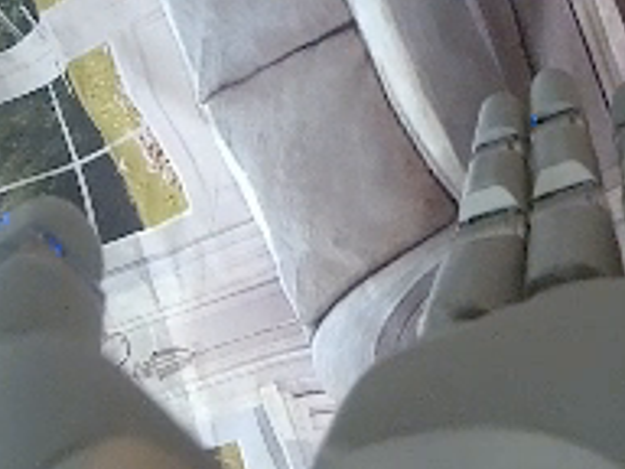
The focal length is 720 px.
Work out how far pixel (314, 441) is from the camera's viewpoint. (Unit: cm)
It's roughly 64.9 cm from the lens.
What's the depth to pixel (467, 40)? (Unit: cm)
52.8 cm from the camera.
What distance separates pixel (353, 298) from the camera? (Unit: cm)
58.7 cm, roughly.
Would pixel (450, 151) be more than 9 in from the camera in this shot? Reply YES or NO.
YES
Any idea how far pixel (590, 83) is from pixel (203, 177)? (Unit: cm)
Straight line: 32.7 cm.
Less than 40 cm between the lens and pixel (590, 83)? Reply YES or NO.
NO
